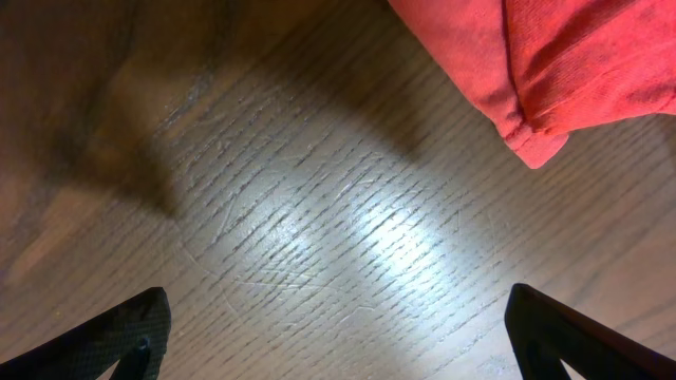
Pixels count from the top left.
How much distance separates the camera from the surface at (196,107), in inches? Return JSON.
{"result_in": 3.9}
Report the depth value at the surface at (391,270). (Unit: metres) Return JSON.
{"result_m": 0.138}
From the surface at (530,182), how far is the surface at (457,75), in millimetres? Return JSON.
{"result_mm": 55}
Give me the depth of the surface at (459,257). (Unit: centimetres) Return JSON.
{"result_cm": 14.0}
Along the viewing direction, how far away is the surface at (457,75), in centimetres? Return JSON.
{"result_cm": 10.3}
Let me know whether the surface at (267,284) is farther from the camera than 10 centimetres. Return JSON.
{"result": true}
